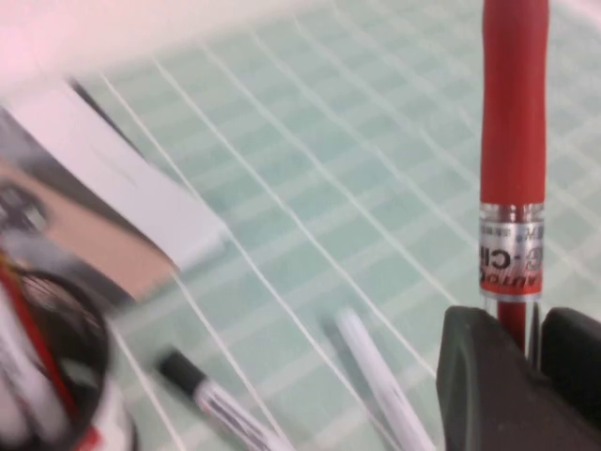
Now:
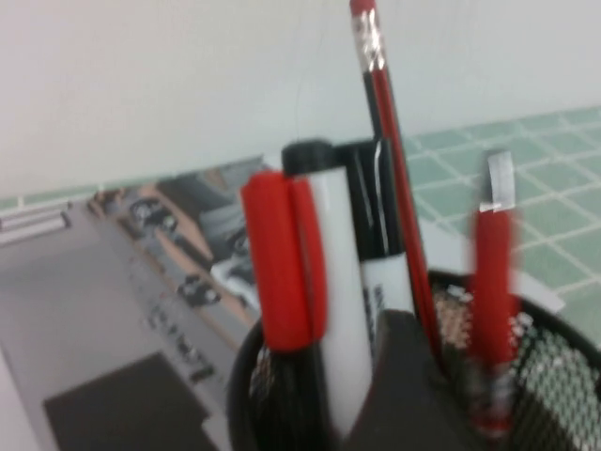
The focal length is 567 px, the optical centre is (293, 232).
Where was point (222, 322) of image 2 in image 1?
out of view
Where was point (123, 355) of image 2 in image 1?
out of view
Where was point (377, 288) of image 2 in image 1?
out of view
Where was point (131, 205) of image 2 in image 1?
out of view
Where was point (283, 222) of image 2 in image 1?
out of view
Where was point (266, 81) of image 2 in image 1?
out of view
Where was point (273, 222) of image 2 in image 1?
out of view
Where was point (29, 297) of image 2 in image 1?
out of view
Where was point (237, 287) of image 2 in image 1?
out of view
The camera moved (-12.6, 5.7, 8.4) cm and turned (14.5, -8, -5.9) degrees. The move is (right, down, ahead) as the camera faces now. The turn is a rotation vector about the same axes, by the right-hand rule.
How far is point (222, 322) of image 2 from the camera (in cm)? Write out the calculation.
Same point in image 1: out of view, so can't triangulate
Depth ~ 26.4 cm
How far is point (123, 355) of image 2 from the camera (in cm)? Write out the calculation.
Same point in image 1: out of view, so can't triangulate
Depth ~ 24.4 cm
